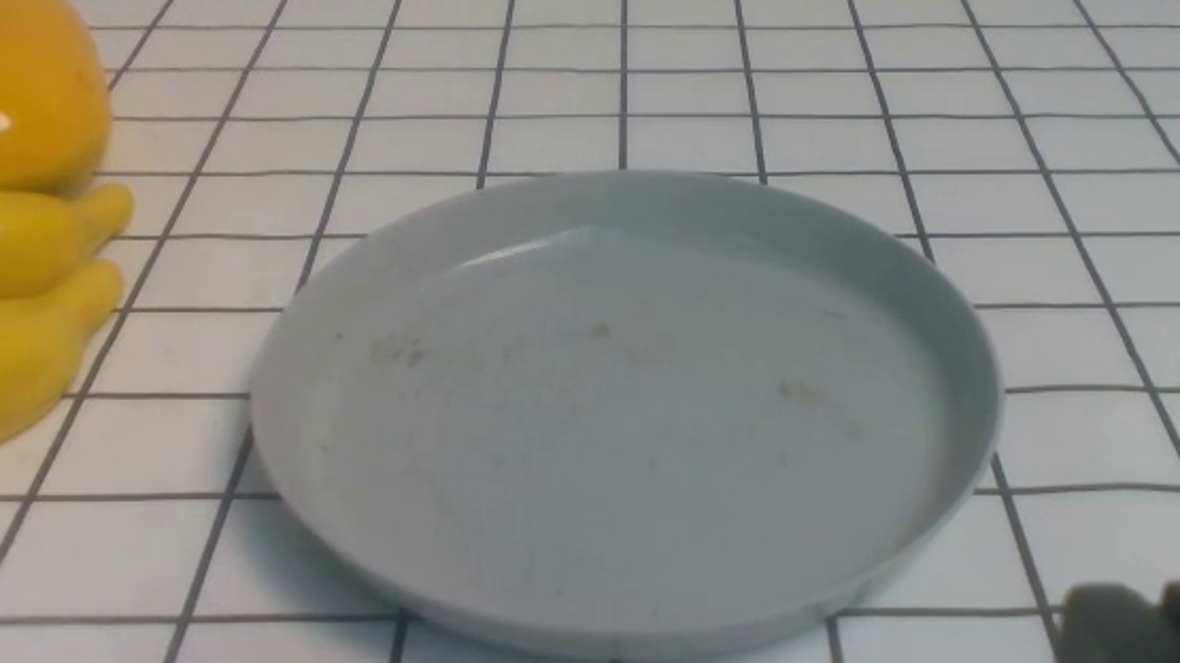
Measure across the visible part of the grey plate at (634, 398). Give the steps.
Physical size ≈ 19.0 cm
Edges: (254, 416), (1000, 416)
Size in the image = 1000 - 254 = 746 px
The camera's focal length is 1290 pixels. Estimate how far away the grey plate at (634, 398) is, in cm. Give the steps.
Depth = focal length · physical size / size in the image = 1290 · 19.0 / 746 = 32.9 cm
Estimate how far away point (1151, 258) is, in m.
0.420
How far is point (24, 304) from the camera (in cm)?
35.9
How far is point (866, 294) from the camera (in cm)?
39.0
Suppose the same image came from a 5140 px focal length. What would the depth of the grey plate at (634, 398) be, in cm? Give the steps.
Depth = focal length · physical size / size in the image = 5140 · 19.0 / 746 = 130.9 cm
